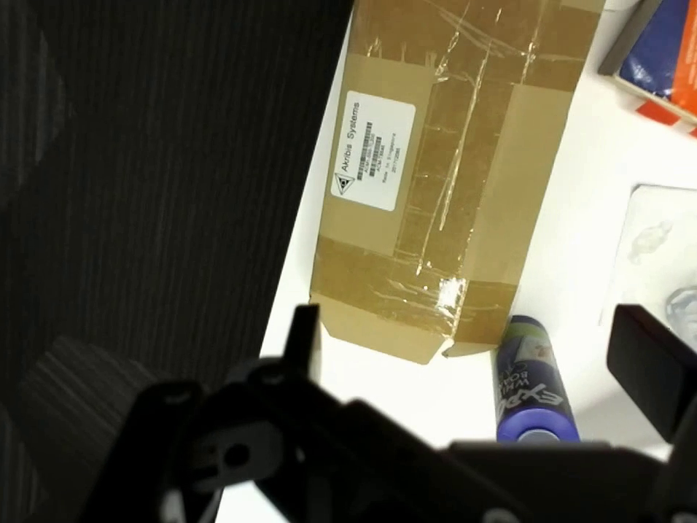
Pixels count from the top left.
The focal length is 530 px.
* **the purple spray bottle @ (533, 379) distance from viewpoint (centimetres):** 35.2
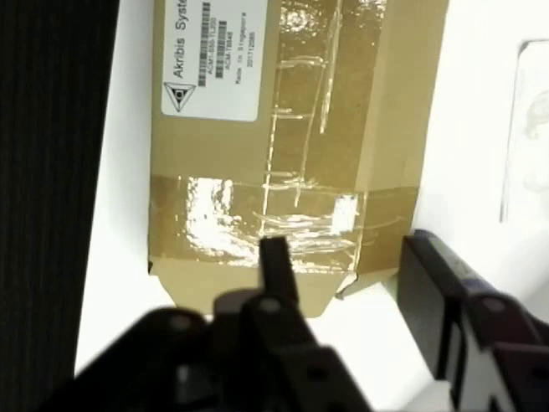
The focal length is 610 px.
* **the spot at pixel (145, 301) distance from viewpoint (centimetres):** 42.7
